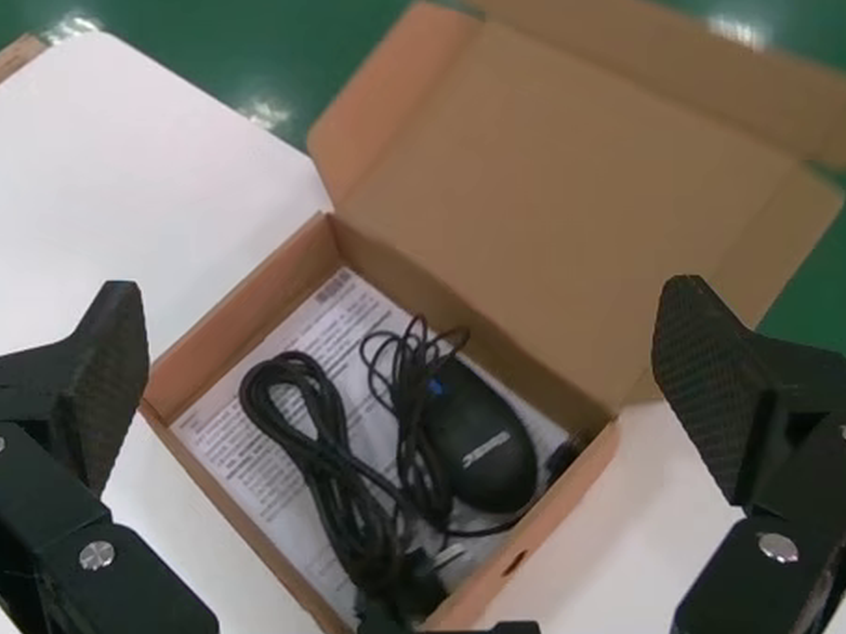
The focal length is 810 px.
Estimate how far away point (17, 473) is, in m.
0.094
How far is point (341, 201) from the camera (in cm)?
54.8
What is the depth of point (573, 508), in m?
0.467
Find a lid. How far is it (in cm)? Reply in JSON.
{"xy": [562, 142], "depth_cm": 49.8}
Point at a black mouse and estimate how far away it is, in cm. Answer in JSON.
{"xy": [480, 439], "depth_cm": 46.2}
